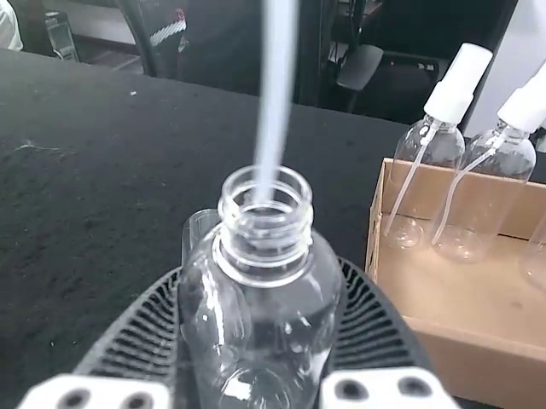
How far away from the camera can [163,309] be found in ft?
0.342

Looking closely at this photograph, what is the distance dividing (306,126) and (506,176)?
0.200 m

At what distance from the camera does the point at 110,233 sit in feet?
0.940

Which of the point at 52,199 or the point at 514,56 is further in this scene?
the point at 514,56

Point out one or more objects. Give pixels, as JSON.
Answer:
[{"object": "clear open bottle", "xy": [260, 298]}]

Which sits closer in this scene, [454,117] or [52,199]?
[454,117]

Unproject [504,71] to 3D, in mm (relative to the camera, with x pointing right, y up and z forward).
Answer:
(944, 515, 1550)

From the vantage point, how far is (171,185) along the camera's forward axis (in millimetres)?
327

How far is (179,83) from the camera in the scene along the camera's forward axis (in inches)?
18.37

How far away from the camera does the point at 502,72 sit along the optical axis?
5.118ft

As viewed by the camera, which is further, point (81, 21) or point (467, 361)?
point (81, 21)

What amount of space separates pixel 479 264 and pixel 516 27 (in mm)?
1602

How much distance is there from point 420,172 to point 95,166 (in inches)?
10.56

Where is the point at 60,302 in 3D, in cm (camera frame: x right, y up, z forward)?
(-13.0, -6.4, 24.3)

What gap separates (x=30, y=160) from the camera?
35.0 cm

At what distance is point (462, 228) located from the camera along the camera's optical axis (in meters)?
0.270

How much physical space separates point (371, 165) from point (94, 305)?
0.815ft

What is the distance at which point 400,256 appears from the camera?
27.4 cm
